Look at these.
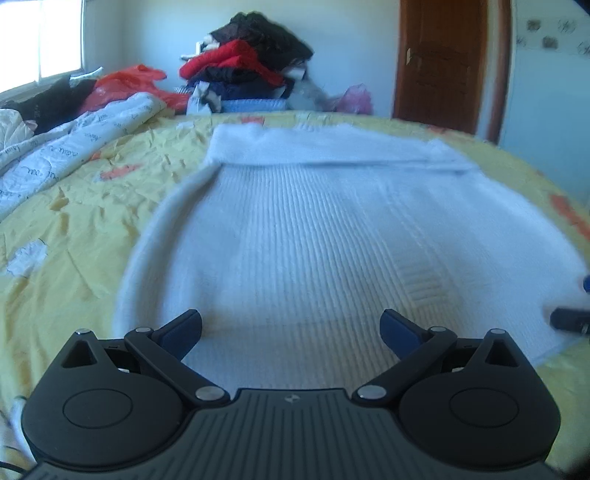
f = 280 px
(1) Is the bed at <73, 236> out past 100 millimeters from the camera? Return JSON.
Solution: {"value": true}
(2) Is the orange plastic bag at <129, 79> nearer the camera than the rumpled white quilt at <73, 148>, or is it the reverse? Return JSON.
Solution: {"value": "rumpled white quilt"}
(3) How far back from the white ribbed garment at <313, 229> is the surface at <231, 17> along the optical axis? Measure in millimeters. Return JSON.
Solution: {"value_mm": 1490}
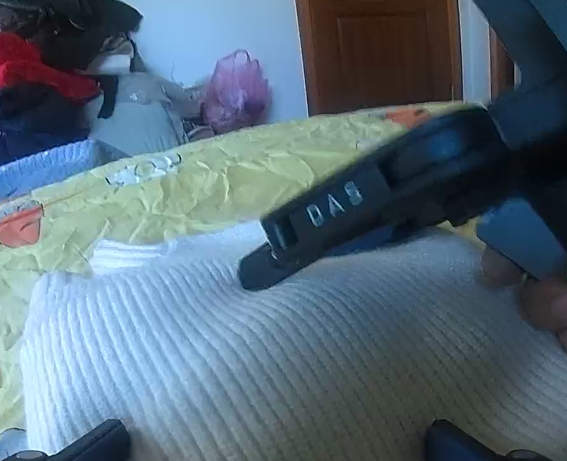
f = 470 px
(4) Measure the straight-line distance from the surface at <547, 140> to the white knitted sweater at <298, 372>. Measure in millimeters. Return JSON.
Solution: {"value_mm": 105}
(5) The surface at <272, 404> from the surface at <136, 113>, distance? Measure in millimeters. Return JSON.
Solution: {"value_mm": 1716}
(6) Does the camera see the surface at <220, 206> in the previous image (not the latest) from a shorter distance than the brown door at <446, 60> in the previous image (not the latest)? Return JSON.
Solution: {"value": true}
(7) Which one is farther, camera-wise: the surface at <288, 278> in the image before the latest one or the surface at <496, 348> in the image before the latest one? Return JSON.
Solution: {"value": "surface at <288, 278> in the image before the latest one"}
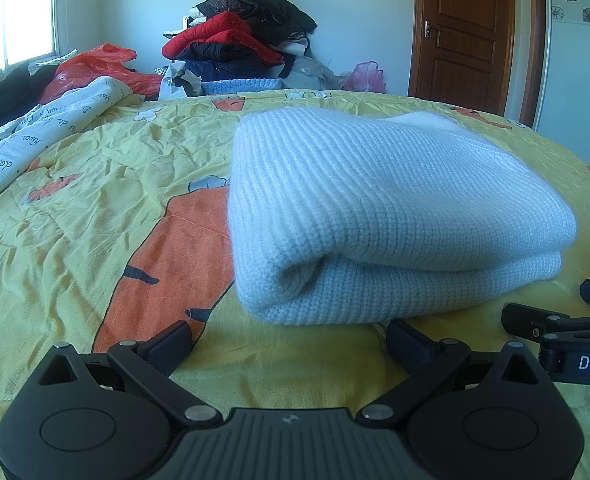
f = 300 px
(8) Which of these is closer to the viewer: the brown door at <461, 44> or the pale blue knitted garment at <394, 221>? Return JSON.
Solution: {"value": "pale blue knitted garment"}
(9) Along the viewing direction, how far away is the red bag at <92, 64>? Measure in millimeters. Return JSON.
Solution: {"value_mm": 657}
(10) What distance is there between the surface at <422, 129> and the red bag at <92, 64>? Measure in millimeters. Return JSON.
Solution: {"value_mm": 970}
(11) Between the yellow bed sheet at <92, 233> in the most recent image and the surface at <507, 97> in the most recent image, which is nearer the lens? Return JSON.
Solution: {"value": "yellow bed sheet at <92, 233> in the most recent image"}
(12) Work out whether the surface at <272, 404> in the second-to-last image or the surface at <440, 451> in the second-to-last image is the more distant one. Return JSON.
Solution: {"value": "surface at <272, 404> in the second-to-last image"}
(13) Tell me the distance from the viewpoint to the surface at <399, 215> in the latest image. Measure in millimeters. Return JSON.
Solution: {"value_mm": 122}
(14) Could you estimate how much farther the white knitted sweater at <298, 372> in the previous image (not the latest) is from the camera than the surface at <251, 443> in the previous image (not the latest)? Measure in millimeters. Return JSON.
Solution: {"value_mm": 20}
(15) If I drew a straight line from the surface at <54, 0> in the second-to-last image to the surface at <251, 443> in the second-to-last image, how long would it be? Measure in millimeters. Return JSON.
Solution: {"value_mm": 1900}
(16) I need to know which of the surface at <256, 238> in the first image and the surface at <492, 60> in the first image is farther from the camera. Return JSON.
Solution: {"value": "surface at <492, 60> in the first image"}
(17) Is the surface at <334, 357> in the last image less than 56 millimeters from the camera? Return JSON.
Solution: {"value": false}
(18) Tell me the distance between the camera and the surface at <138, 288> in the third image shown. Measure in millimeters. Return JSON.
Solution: {"value_mm": 161}
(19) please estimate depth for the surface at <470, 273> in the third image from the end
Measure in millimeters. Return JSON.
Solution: {"value_mm": 188}
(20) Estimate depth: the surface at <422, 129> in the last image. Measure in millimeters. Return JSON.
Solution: {"value_mm": 205}
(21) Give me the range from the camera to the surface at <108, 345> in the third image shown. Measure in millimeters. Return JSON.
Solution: {"value_mm": 128}
